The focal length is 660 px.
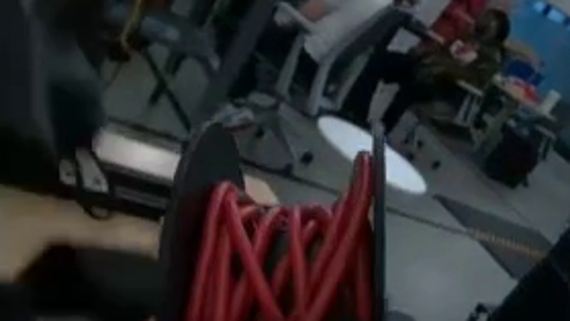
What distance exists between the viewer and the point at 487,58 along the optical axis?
200.12 inches

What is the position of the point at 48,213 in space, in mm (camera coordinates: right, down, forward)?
(-231, 53, 654)

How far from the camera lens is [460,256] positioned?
3903mm

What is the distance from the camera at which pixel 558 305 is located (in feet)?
3.446

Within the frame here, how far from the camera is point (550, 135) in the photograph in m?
5.252

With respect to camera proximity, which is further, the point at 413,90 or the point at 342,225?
the point at 413,90

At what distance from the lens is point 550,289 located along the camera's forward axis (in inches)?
41.75

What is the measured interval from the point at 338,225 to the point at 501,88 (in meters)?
5.585

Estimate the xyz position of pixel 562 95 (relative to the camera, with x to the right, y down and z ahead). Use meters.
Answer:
(2.217, -0.517, 5.278)

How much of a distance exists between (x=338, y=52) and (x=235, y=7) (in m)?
0.696

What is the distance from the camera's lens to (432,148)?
211.89 inches

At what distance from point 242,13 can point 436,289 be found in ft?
5.354

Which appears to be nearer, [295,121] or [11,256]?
[11,256]

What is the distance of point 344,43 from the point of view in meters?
3.740

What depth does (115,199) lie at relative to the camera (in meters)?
0.715

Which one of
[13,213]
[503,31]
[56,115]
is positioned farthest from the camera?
[503,31]

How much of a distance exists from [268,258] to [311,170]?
3488mm

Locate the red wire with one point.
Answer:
[262, 299]
